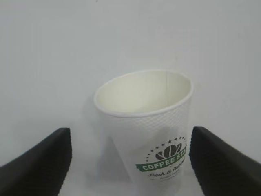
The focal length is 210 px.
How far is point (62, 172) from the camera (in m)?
0.108
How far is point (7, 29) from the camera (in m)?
0.289
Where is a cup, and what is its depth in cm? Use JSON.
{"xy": [151, 122], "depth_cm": 14.9}
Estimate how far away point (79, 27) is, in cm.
26.4
